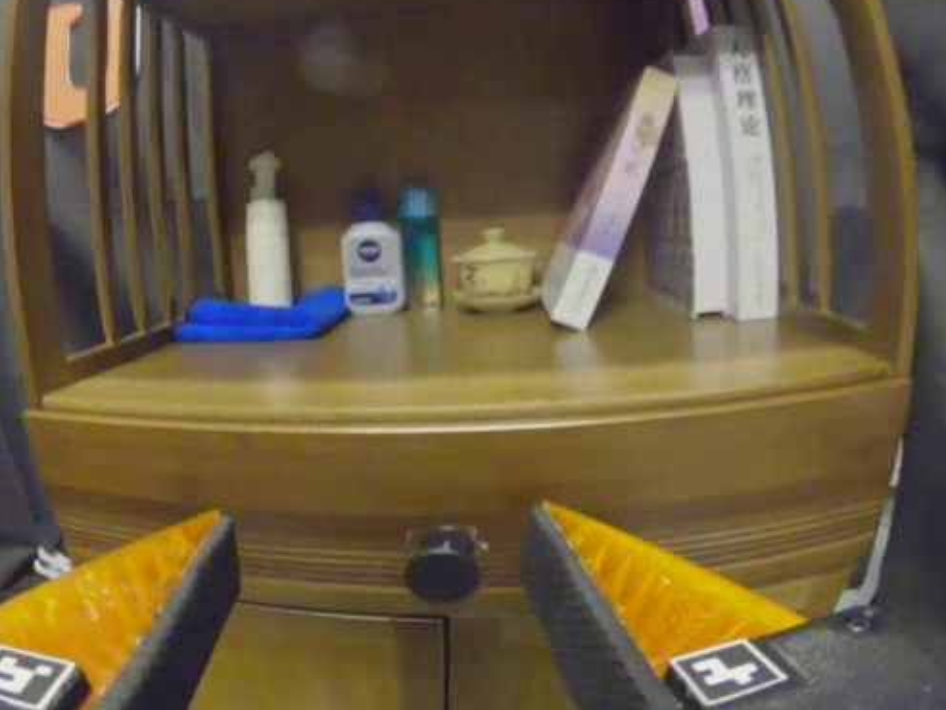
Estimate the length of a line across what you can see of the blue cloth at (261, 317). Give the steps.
Actual span ≈ 15.5 cm
Edge pixels: (180, 325), (346, 309)
Span in the image = √((346 - 180)² + (325 - 309)²) = 167 px
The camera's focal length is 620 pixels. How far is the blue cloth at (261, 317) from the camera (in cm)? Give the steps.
Distance from the camera = focal length × actual span / span in the image = 620 × 15.5 / 167 = 57.5 cm
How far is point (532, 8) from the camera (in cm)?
60.6
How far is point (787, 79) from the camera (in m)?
0.37
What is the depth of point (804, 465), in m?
0.26
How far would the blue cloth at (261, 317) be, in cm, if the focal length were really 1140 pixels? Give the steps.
Distance from the camera = focal length × actual span / span in the image = 1140 × 15.5 / 167 = 105.8 cm
